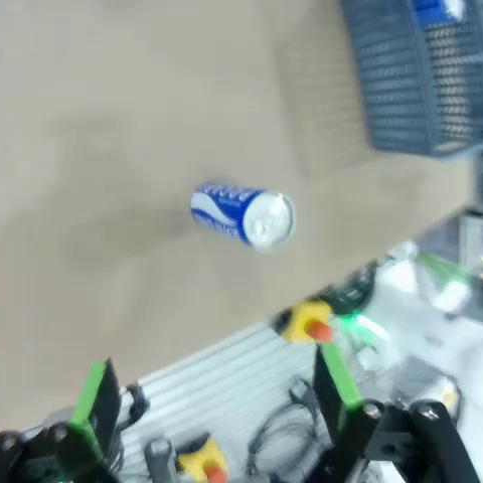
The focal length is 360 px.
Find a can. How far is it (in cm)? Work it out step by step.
Position in the image: (258, 216)
Endpoints: (237, 238), (249, 188)
Apparent span = sqrt((249 - 237)^2 + (238 - 188)^2) = 51 px
Actual span ≈ 4.4 cm
Depth = focal length * actual span / apparent span = 360 * 4.4 / 51 = 31.1 cm
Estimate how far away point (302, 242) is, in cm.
48.8
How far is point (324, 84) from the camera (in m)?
0.44
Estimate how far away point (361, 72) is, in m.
0.44
